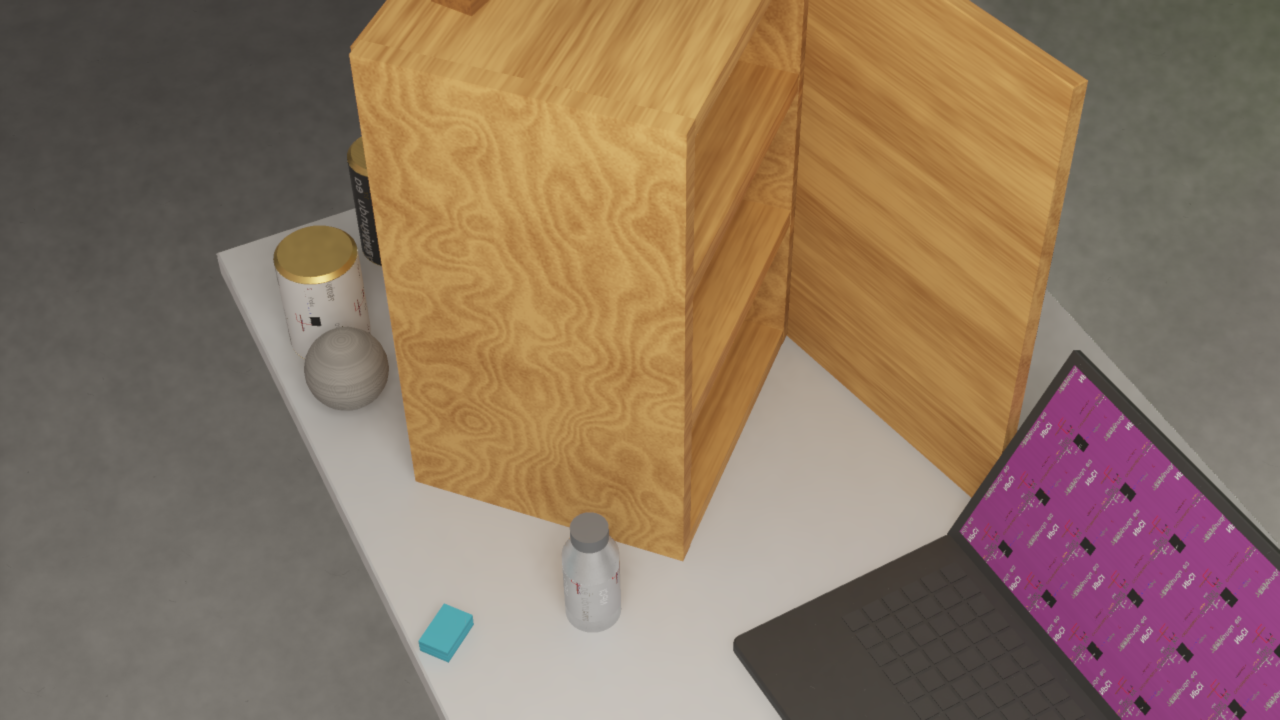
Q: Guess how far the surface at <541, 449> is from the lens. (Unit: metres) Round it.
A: 1.5
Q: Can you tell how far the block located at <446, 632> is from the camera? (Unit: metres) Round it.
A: 1.5
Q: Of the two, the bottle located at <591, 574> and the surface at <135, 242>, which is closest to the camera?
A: bottle located at <591, 574>
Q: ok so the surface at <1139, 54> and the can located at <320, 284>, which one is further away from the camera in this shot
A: surface at <1139, 54>
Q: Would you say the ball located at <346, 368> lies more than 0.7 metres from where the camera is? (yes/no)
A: yes
